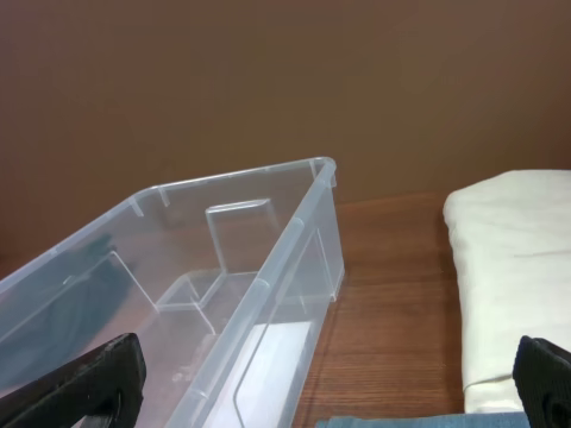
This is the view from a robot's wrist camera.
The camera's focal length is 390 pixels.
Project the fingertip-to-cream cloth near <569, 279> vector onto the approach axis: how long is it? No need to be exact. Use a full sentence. The gripper's remaining advance to be level with the cream cloth near <569, 279> is 19 cm.
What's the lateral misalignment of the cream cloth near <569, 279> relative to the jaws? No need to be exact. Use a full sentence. The sideways correction needed to align the end effector with the cream cloth near <569, 279> is 18 cm right.
